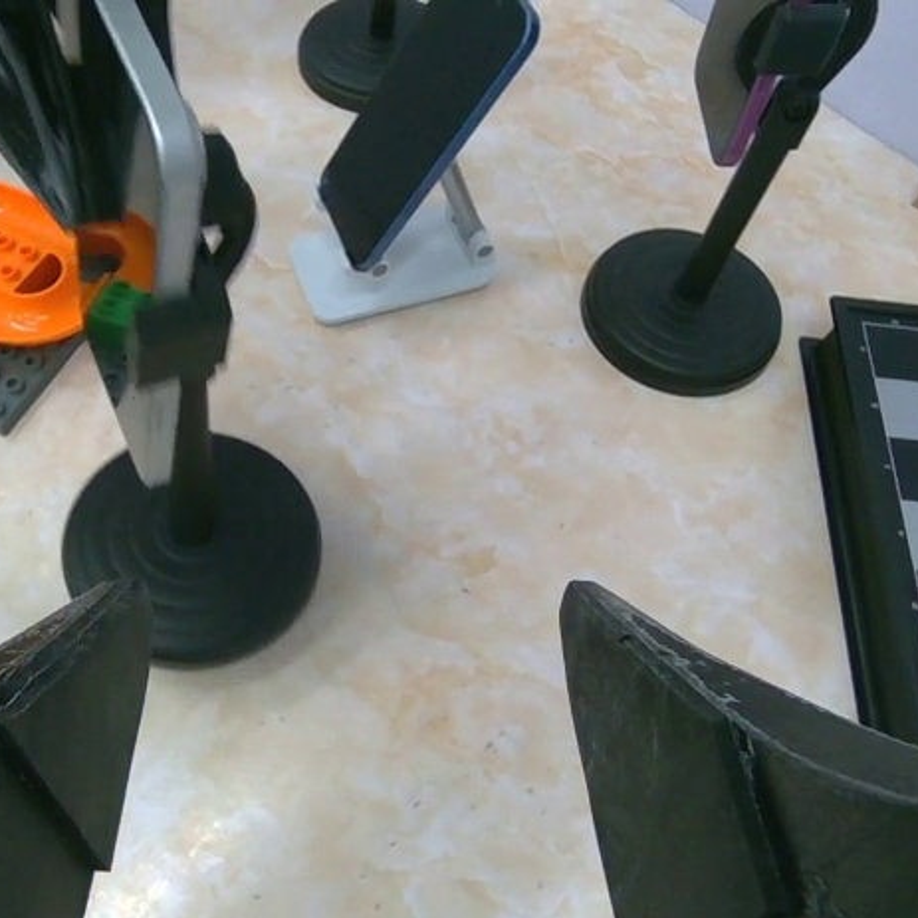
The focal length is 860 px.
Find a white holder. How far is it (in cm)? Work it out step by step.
Position in the image: (439, 258)
Opposite edges: (305, 298), (481, 220)
Apparent span = √((481 - 305)² + (298 - 220)²) = 193 px
Actual span ≈ 10.8 cm
Depth = focal length · actual span / apparent span = 860 · 10.8 / 193 = 48.1 cm
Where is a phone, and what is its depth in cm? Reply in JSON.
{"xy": [468, 44], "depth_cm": 38.0}
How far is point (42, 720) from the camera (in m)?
0.10
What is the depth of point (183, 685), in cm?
38.5
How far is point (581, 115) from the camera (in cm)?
57.6
